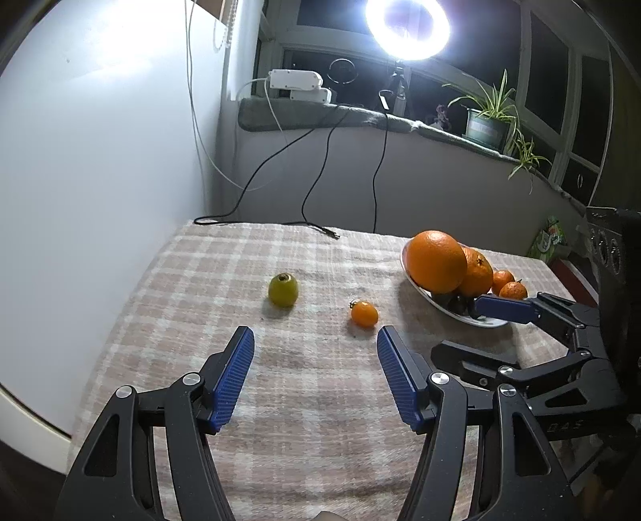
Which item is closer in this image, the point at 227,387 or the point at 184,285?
the point at 227,387

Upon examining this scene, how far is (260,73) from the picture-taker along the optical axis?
92.7 centimetres

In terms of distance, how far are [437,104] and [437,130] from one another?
32.99 inches

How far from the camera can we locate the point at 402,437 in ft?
0.49

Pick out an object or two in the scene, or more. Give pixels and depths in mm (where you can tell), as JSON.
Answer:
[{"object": "potted plant", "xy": [486, 120], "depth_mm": 534}, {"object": "white wall panel", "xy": [100, 160]}, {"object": "small orange tomato-like fruit", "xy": [364, 313], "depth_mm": 240}, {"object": "ring light", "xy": [408, 24]}, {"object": "small green fruit", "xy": [283, 290], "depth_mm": 245}, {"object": "white plate", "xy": [486, 322]}]

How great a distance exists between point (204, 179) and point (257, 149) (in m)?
0.15

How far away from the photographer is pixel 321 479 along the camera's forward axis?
0.12 meters

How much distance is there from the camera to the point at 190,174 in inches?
15.58

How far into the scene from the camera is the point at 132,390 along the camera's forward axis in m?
0.06

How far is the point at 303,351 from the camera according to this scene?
21.3 cm

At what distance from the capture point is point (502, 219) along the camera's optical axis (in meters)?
0.69

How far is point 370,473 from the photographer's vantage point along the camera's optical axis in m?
0.13

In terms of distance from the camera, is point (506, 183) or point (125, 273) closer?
point (125, 273)

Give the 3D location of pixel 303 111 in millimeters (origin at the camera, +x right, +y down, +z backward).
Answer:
(-30, -360, -493)

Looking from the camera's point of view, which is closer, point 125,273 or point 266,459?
point 266,459

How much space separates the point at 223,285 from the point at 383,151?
0.51 meters

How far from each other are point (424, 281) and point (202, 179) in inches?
18.31

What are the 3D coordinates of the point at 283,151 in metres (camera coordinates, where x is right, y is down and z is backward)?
(-0.079, -0.278, -0.549)
